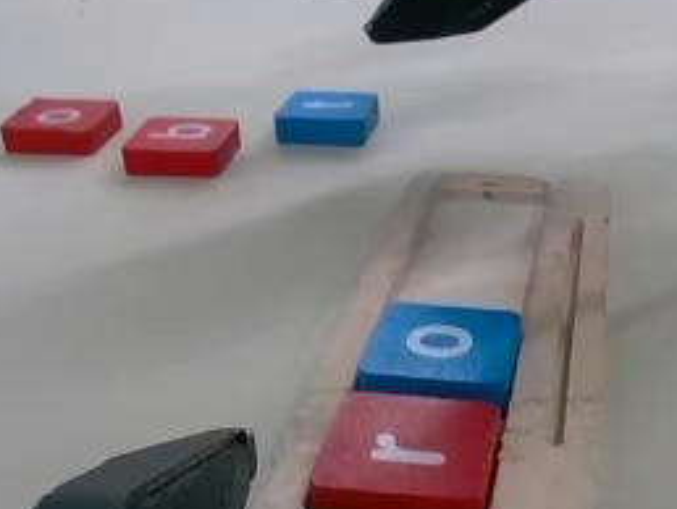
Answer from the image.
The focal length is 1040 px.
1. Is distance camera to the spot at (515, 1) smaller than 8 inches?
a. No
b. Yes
a
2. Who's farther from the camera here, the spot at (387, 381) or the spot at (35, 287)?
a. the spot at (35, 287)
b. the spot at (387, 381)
a
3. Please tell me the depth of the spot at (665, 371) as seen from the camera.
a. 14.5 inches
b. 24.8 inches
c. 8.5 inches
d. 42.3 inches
c
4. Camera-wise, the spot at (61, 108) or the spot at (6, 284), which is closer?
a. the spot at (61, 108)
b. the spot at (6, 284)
b
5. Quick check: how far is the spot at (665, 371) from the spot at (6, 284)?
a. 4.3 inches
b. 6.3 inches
b
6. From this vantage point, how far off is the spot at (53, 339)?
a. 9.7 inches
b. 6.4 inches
a
